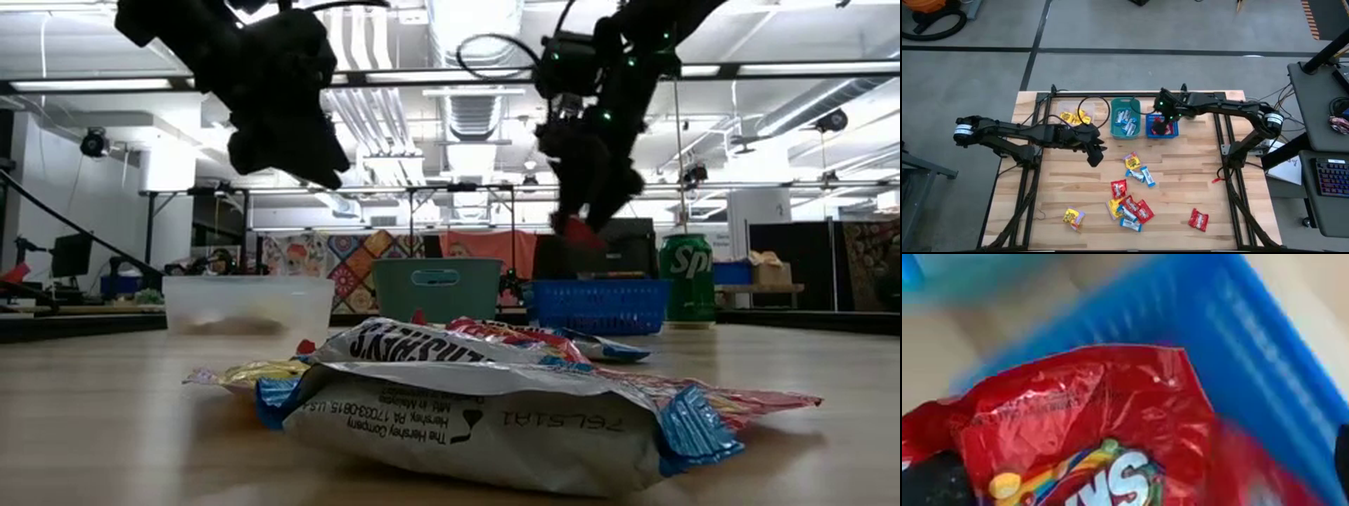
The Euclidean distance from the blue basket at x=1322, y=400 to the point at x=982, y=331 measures 5.8in.
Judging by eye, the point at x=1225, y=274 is 6.7in from the camera.
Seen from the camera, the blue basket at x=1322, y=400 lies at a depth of 6.7in.
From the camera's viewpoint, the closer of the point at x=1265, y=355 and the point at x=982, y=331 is the point at x=1265, y=355.
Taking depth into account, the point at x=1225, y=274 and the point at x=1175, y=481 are 3.6in apart.
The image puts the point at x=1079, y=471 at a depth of 3.8in.
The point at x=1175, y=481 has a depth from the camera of 4.1in.
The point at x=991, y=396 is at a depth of 3.8in.
